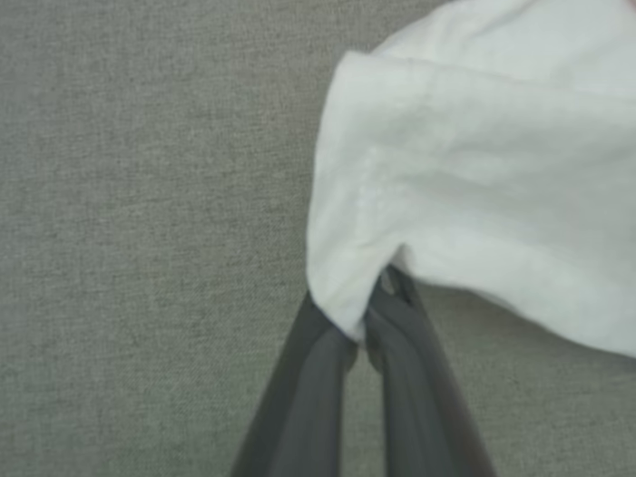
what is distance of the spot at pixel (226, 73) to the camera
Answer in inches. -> 6.3 inches
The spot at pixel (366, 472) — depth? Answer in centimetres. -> 14.3 centimetres
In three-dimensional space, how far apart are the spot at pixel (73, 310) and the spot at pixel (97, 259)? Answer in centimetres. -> 1.9 centimetres
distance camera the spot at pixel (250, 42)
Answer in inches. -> 6.4 inches
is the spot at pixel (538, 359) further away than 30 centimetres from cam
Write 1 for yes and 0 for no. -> 0
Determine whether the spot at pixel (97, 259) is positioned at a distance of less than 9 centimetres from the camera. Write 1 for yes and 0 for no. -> 0
